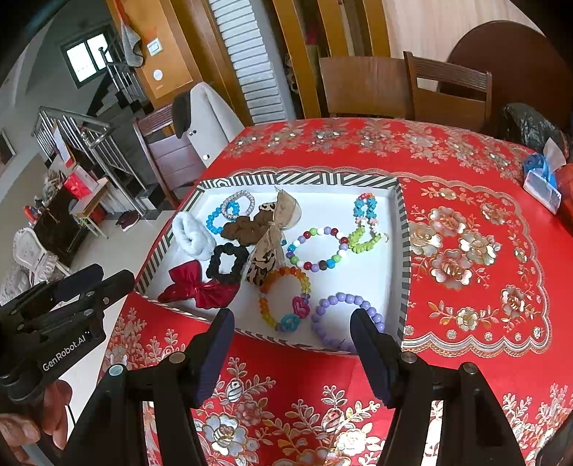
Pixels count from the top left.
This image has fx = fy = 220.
pixel (243, 418) or pixel (235, 219) farther away: pixel (235, 219)
real distance pixel (243, 418) to pixel (389, 131): 567 mm
nearer the camera, pixel (372, 406) or pixel (472, 239): pixel (372, 406)
viewer distance to pixel (190, 94): 691 mm
pixel (437, 195) camera range: 286 mm
depth reading for pixel (389, 131): 435 mm
